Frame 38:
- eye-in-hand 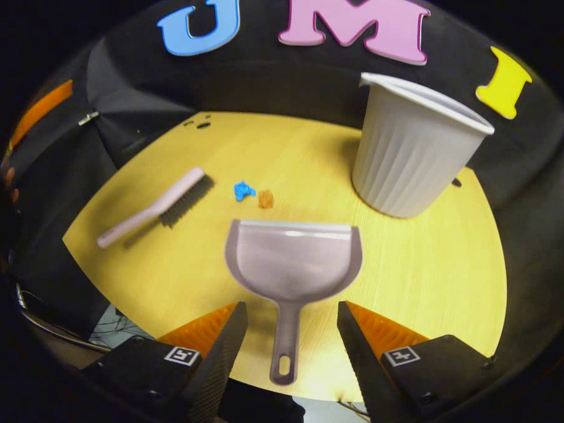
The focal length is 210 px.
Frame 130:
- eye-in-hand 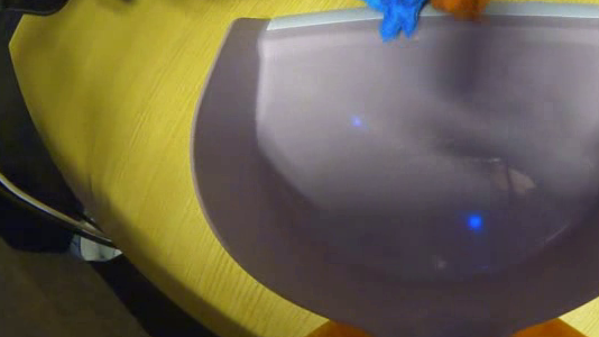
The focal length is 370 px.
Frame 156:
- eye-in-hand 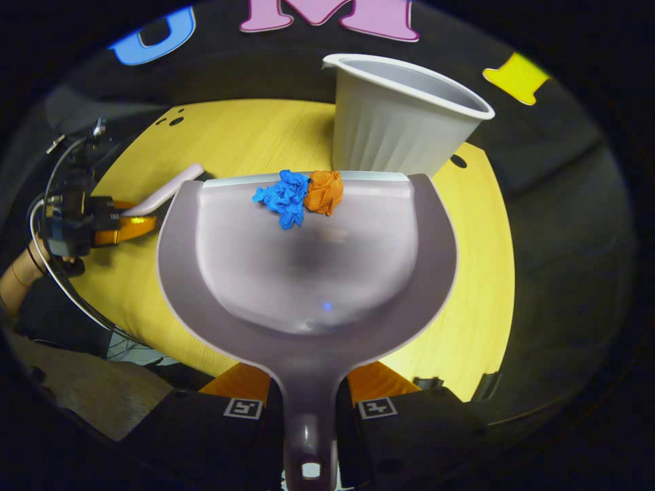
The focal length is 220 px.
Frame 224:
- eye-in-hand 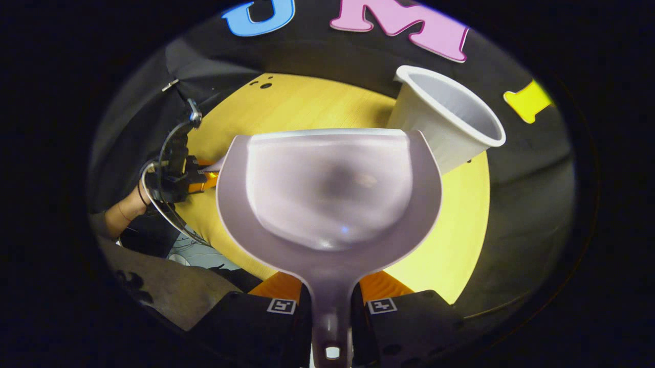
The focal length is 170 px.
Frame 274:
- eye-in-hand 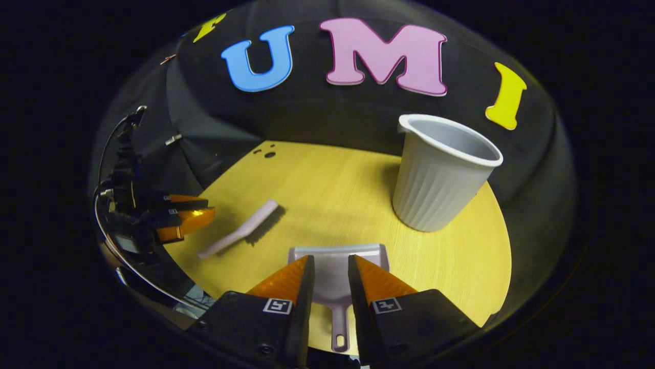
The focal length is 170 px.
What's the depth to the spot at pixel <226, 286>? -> approximately 23.6 centimeters
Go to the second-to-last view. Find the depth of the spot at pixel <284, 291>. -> approximately 8.2 centimeters
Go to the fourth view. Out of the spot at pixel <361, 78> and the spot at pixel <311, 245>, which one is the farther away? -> the spot at pixel <361, 78>
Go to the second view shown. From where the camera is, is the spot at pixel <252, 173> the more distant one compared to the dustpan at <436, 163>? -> yes
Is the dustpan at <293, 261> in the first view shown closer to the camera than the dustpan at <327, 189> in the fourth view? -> no
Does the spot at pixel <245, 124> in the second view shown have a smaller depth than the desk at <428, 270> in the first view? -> yes
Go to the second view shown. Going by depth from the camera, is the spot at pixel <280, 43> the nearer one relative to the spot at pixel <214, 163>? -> no
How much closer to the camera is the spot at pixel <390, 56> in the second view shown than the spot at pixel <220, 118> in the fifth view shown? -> 51.7 centimeters
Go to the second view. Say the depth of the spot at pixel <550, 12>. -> approximately 12.5 centimeters
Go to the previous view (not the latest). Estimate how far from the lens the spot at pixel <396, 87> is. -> approximately 44.8 centimeters
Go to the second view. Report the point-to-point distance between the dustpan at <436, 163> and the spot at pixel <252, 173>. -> approximately 8.6 centimeters
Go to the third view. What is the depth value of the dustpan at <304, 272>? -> approximately 15.7 centimeters
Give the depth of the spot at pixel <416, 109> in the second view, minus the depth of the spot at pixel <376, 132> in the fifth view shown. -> -40.2 centimeters
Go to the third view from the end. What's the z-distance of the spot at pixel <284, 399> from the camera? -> approximately 7.4 centimeters
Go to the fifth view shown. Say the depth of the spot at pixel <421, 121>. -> approximately 29.9 centimeters
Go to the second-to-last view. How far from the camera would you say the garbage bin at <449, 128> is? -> approximately 18.1 centimeters
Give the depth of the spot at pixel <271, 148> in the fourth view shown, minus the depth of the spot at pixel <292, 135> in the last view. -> -54.8 centimeters
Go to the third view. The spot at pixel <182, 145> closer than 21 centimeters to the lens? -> no
